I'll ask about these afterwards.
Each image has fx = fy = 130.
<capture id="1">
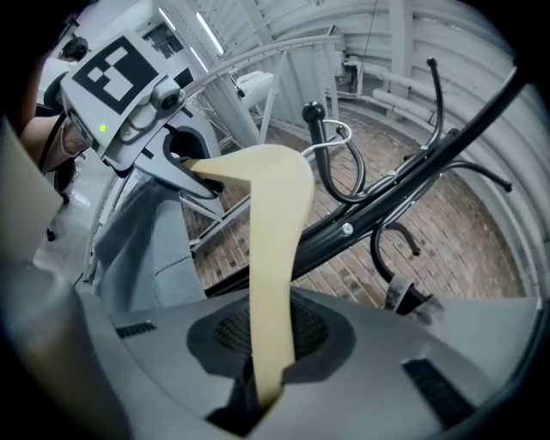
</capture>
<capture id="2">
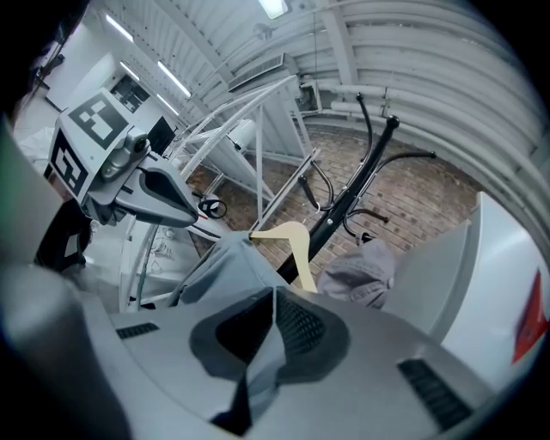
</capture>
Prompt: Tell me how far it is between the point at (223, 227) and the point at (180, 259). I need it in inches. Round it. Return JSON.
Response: {"result_in": 17}

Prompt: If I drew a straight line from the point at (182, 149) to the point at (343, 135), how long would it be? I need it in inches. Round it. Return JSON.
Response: {"result_in": 62}

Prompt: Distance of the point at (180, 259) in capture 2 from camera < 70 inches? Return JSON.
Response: {"result": true}

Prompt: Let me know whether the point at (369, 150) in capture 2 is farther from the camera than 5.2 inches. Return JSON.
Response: {"result": true}

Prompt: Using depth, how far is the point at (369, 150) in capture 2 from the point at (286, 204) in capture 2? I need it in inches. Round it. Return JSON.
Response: {"result_in": 29}

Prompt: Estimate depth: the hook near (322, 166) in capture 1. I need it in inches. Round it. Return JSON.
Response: {"result_in": 5}

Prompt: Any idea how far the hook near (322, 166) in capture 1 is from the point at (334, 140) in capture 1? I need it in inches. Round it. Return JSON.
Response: {"result_in": 32}

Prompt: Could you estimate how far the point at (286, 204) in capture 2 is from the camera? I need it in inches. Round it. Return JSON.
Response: {"result_in": 40}

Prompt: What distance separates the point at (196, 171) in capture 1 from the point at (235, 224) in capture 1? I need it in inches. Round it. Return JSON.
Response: {"result_in": 29}

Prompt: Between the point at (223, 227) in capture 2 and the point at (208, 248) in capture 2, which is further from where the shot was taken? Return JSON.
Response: {"result": "point at (208, 248) in capture 2"}

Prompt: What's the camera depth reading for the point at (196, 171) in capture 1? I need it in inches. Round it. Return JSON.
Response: {"result_in": 5}

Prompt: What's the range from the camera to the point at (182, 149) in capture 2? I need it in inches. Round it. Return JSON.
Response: {"result_in": 41}

